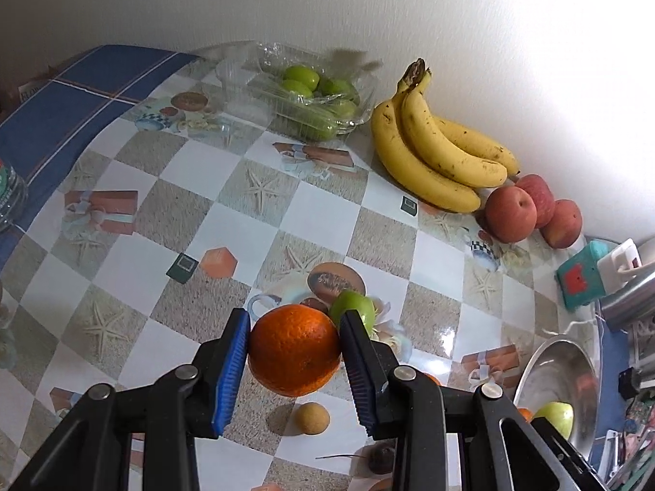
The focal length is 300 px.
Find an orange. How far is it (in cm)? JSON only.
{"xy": [295, 341], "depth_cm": 10.3}
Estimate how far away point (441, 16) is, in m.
0.268
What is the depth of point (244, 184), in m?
0.290
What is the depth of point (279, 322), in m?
0.108
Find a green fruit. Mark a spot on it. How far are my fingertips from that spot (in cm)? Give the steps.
Where the fingertips would meet: pixel (290, 315), depth: about 13.1 cm
Green fruit: pixel (349, 299), depth: about 21.9 cm
Forward = object depth - fingertip depth = 21.9 - 13.1 = 8.8 cm
Right of the fingertips: about 4.4 cm
Down from the fingertips: about 1.2 cm
Straight-line distance = sqrt(forward^2 + right^2 + down^2) = sqrt(8.8^2 + 4.4^2 + 1.2^2) = 9.9 cm
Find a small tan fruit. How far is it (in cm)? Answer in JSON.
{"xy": [311, 418], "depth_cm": 18.2}
